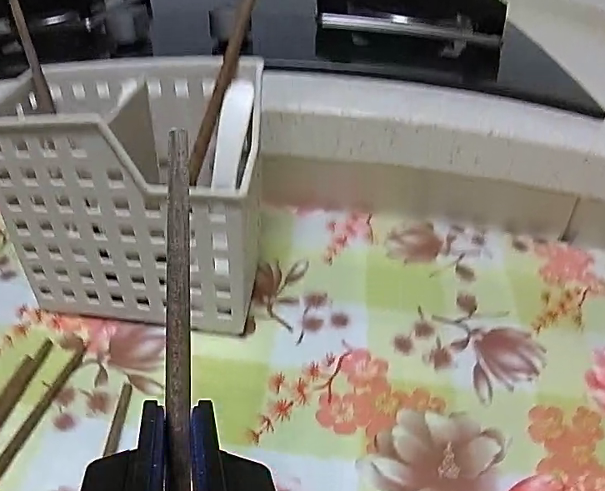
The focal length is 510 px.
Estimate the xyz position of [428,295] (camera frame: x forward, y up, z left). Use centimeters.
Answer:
(35.3, -3.3, -9.0)

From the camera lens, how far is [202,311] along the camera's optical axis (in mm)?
298

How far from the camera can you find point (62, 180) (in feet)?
0.803

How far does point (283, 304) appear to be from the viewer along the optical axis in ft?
1.104

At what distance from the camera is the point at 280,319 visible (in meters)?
0.326

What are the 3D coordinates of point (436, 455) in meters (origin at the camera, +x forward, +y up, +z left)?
(0.256, -0.109, -0.077)

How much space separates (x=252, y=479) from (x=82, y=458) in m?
0.189

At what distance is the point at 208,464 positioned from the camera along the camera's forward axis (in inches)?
3.62

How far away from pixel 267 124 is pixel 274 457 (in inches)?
8.73

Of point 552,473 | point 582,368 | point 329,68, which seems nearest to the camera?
point 552,473

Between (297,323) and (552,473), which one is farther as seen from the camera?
(297,323)

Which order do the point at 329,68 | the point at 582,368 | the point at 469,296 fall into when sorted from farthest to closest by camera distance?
the point at 329,68 > the point at 469,296 > the point at 582,368

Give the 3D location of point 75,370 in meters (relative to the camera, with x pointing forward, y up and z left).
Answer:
(0.279, -0.075, 0.135)

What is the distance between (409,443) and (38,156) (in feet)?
0.812

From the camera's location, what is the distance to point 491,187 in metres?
0.393

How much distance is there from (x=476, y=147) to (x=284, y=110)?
13.9 cm

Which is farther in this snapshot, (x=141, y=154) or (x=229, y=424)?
(x=141, y=154)

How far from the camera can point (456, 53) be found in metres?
0.474

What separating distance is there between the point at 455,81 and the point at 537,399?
0.255 metres

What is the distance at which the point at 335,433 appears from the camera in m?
0.263

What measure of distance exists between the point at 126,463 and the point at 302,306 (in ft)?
0.817

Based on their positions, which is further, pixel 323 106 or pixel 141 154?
pixel 323 106

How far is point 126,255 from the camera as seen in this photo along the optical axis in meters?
0.274
